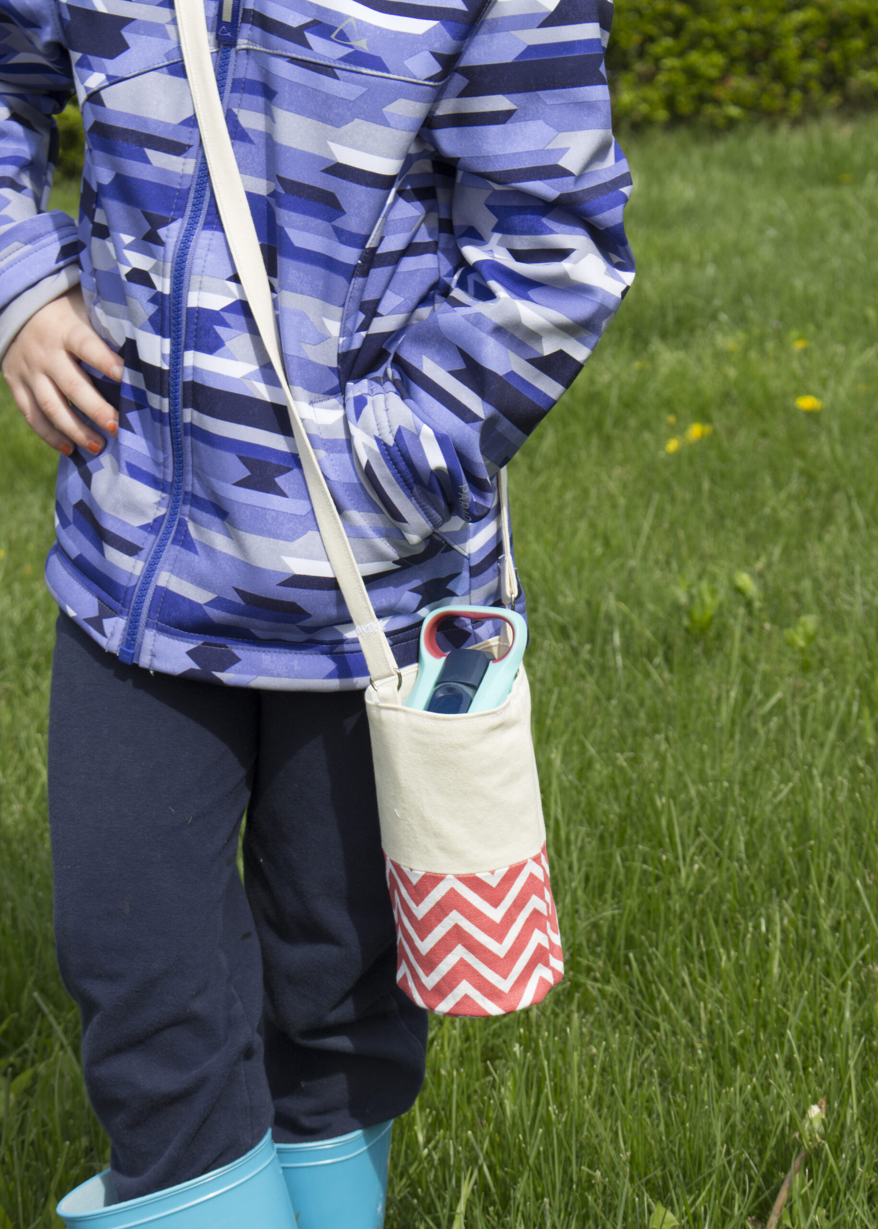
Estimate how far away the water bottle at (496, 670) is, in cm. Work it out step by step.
Edge pixels: (419, 651), (525, 650)
True span ≈ 6.3 cm
Span in the image = sqrt((525 - 419)^2 + (651 - 650)^2) = 106 px
Focal length ≈ 3300 px
Depth = focal length * true span / span in the image = 3300 * 6.3 / 106 = 196.1 cm
